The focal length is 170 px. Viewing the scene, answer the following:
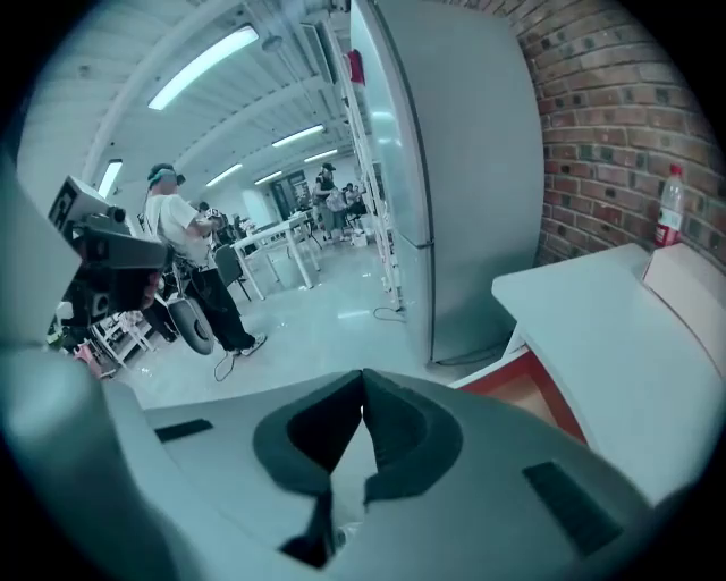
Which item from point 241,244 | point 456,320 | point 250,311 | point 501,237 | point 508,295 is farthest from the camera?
point 250,311

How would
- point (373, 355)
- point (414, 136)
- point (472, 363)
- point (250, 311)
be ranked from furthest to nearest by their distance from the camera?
point (250, 311)
point (373, 355)
point (472, 363)
point (414, 136)

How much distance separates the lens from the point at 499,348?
0.795 metres

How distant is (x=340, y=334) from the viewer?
4.182 feet

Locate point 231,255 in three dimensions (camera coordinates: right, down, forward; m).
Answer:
(-1.501, -0.375, 1.685)

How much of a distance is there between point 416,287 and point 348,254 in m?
2.092

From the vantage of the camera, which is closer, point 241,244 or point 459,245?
point 459,245

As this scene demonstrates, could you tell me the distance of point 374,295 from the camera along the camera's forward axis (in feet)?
5.182

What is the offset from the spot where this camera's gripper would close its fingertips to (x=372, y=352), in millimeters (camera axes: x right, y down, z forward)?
(74, 361, 961)

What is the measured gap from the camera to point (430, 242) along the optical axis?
51.0 cm

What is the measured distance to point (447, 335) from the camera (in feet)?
2.402

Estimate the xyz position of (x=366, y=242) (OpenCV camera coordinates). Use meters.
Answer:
(0.079, -0.774, 2.817)

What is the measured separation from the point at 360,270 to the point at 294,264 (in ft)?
4.746

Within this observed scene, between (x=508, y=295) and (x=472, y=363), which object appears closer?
(x=508, y=295)

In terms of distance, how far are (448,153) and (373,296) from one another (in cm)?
128.2

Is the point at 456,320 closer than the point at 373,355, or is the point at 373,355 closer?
the point at 456,320

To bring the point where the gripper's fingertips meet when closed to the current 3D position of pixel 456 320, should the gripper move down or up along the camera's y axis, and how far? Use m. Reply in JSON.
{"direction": "down", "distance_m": 0.088}

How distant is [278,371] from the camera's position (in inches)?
43.48

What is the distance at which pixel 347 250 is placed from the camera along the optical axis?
2.863 metres

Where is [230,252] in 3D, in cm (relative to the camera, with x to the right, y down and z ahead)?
(-150.5, -41.2, 166.6)

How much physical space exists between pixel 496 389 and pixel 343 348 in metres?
0.992

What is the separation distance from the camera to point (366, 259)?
233.3cm

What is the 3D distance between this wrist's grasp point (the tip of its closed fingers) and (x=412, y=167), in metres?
0.502

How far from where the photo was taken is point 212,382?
110.0 cm

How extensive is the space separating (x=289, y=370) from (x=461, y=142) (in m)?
1.467

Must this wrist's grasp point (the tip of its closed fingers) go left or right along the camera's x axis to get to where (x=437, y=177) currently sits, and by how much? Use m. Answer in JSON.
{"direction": "right", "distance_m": 0.218}

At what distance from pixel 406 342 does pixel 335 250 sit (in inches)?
92.44
